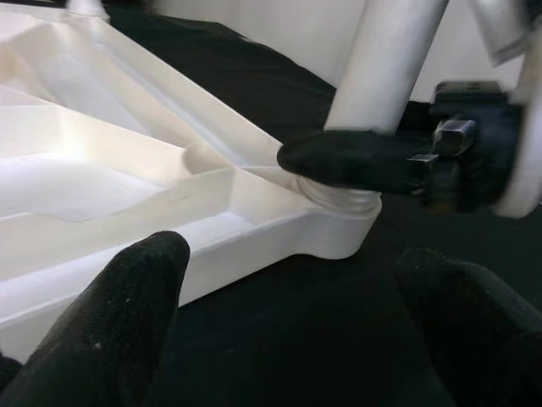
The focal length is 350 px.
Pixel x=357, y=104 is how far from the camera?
8.0 inches
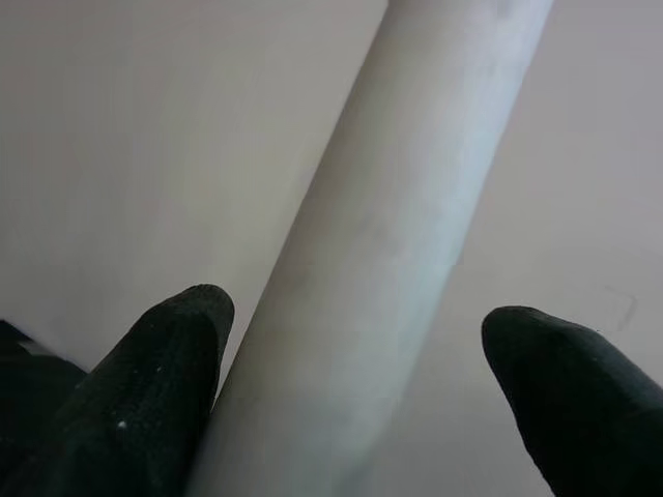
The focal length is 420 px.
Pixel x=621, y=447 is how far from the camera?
2.4 inches
